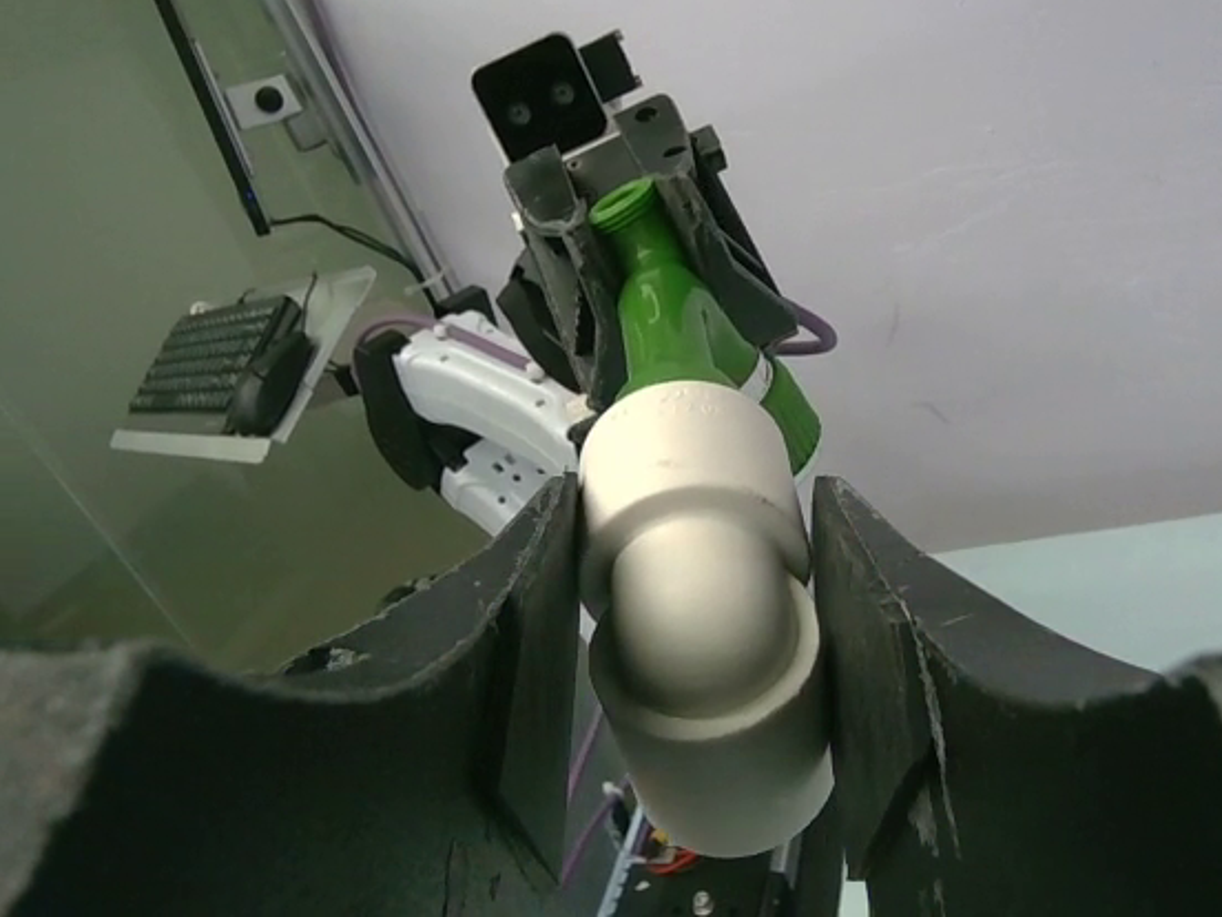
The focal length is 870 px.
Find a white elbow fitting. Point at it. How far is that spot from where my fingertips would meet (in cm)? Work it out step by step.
Where the fingertips would meet: pixel (706, 488), depth: about 14.9 cm
White elbow fitting: pixel (707, 650), depth: about 11.8 cm
Forward = object depth - fingertip depth = 11.8 - 14.9 = -3.1 cm
Right of the fingertips: about 0.0 cm
Down from the fingertips: about 1.8 cm
Straight-line distance = sqrt(forward^2 + right^2 + down^2) = sqrt((-3.1)^2 + 0.0^2 + 1.8^2) = 3.6 cm
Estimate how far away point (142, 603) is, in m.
1.441
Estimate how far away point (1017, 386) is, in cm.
75.2
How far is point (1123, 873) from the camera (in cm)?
4.0
